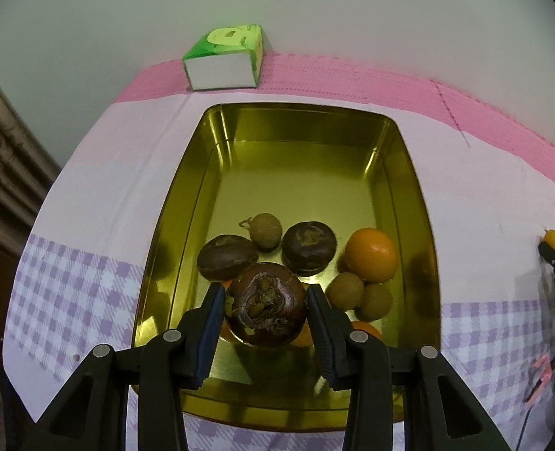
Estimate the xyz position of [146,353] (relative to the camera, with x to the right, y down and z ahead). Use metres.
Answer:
(-0.042, 0.042, 0.062)

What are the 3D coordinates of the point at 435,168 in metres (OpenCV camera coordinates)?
(0.178, -0.063, 0.226)

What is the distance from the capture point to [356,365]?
6.7 cm

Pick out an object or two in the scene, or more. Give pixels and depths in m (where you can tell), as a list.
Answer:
- green tissue pack [224, 57]: 0.252 m
- gold tin tray [184, 212]: 0.177 m
- dark brown water chestnut [266, 309]

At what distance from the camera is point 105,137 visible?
0.26 metres

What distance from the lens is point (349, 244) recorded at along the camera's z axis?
162 mm

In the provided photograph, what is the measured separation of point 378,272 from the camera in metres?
0.15

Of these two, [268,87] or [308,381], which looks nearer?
[308,381]

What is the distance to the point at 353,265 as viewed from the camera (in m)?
0.16

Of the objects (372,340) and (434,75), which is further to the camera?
(434,75)

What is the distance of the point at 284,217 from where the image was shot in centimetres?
19.7

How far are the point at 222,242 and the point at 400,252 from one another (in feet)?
0.46

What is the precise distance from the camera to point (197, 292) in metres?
0.17

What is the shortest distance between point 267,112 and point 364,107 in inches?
5.85

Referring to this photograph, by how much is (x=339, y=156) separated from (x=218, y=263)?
15.6 centimetres

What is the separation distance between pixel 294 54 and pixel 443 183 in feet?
1.05

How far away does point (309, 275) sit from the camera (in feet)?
0.57

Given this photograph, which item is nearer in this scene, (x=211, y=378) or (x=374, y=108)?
(x=211, y=378)
